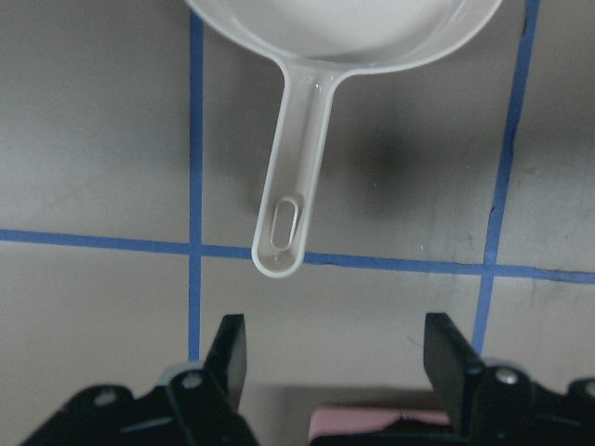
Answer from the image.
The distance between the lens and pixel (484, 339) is 14.3 inches.
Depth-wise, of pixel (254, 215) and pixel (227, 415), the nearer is pixel (227, 415).
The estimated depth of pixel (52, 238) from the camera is 14.0 inches.
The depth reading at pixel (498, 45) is 12.3 inches.
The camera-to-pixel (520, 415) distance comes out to 3.2 inches.
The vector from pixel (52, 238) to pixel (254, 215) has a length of 6.6 inches.
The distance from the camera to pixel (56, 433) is 3.4 inches.
